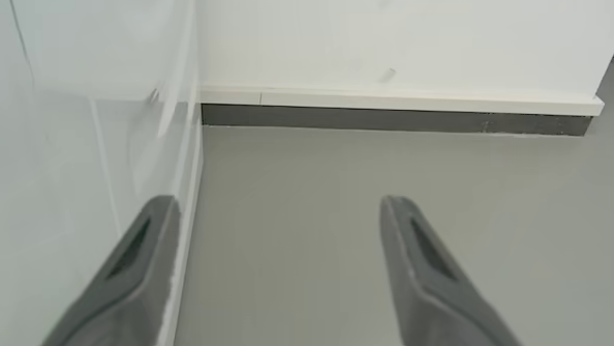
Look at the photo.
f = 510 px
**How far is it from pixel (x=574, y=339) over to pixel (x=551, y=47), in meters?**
0.462

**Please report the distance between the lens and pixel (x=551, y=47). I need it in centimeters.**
84.0

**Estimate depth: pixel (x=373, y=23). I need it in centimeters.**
80.7

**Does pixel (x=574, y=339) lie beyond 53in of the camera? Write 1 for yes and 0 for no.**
0

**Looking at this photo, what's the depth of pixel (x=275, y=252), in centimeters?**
68.7

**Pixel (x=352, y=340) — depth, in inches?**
23.1

